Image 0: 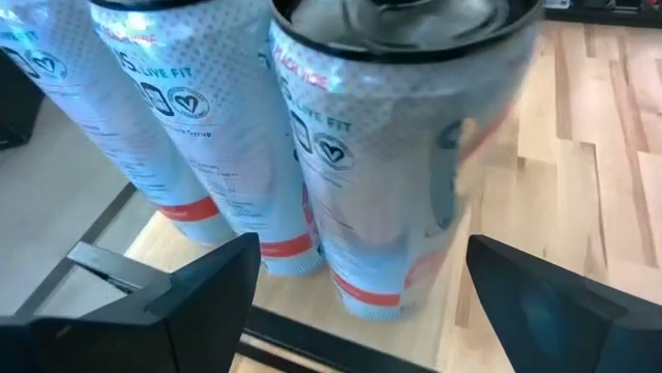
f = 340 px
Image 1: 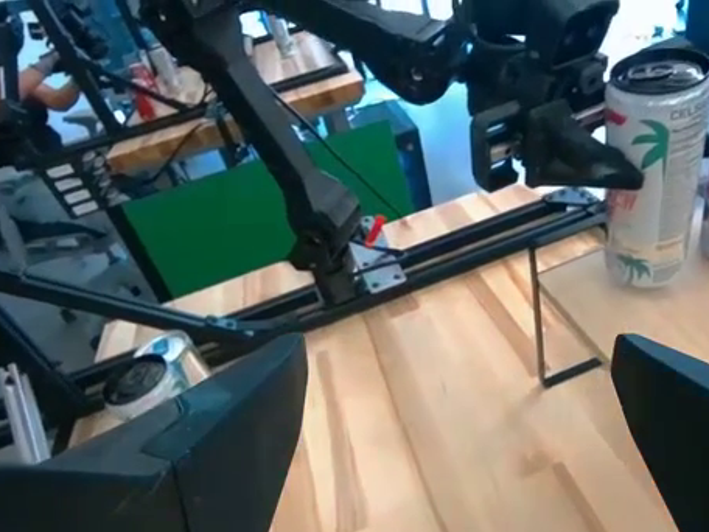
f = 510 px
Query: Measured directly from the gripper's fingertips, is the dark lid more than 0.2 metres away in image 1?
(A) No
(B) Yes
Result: (B) Yes
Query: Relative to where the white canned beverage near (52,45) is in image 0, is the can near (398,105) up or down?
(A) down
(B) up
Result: (A) down
